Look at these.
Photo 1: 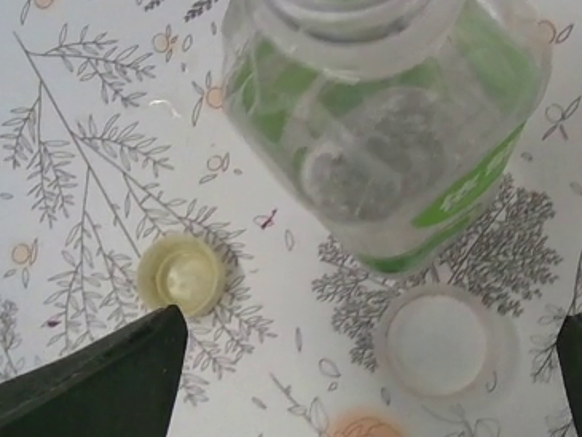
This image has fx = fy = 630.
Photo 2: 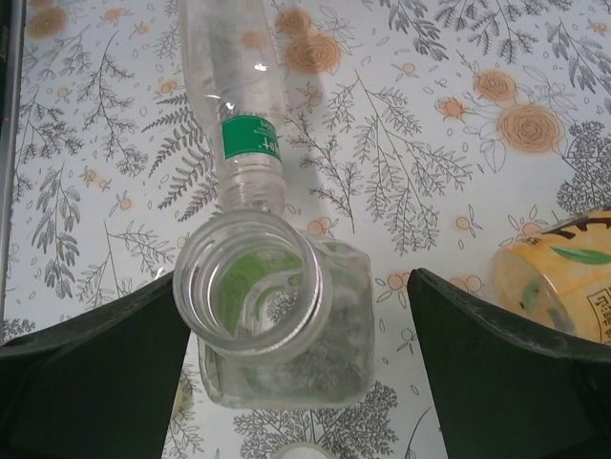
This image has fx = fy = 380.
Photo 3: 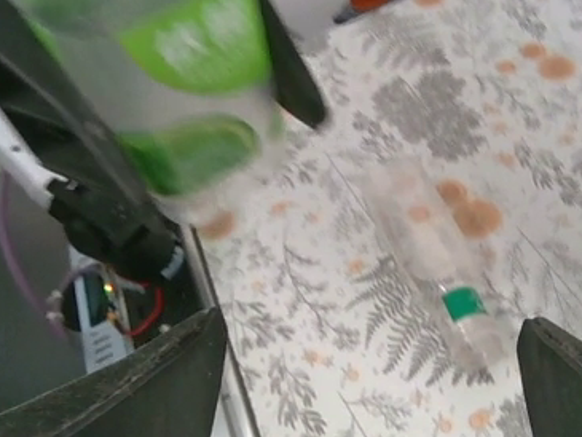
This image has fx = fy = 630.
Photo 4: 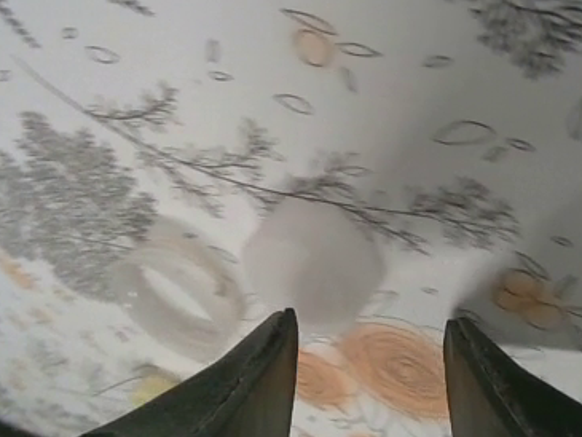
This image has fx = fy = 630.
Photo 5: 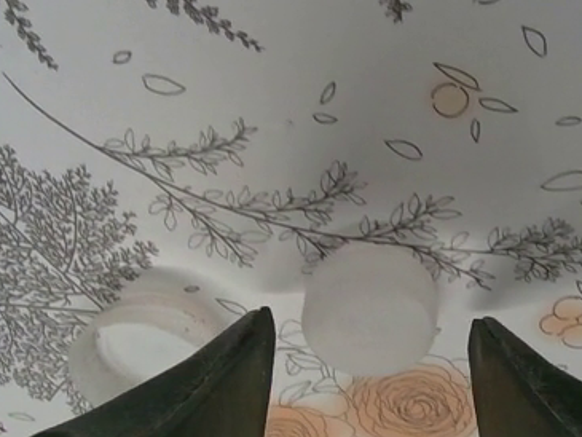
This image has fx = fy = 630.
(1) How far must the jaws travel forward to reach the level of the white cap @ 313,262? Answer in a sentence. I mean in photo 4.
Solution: Depth-wise, along the approach, the white cap @ 313,262 lies in front of the fingers by 1.7 centimeters.
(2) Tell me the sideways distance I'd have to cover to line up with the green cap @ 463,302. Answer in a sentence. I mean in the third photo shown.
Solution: Relative to the jaws, the side-to-side position of the green cap @ 463,302 is 6.7 centimeters to the right.
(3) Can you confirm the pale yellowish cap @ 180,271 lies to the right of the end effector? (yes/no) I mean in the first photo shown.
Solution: no
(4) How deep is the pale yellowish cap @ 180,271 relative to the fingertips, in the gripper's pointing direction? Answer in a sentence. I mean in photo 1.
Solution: Projected onto the approach axis, the distance from the fingertips to the pale yellowish cap @ 180,271 comes to 6.2 centimeters.
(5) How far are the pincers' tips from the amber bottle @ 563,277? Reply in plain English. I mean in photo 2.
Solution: Straight-line range from the fingertips to the amber bottle @ 563,277: 11.3 centimeters.
